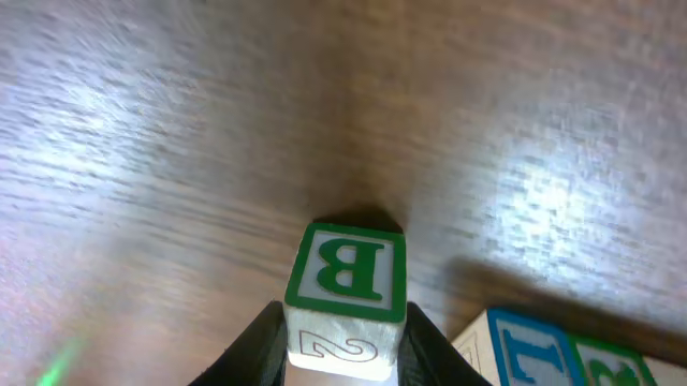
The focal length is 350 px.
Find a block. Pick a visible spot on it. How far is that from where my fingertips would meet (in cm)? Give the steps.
Where the fingertips would meet: at (339, 319), depth ≈ 9.5 cm
Block: at (345, 299), depth ≈ 8.1 cm
Forward = object depth - fingertip depth = 8.1 - 9.5 = -1.4 cm
Right of the fingertips ≈ 0.1 cm
Down from the fingertips ≈ -1.0 cm
Total distance = √(forward² + right² + down²) = √((-1.4)² + 0.1² + (-1.0)²) = 1.7 cm
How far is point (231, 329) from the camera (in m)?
0.152
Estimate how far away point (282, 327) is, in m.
0.084
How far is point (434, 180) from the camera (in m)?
0.090
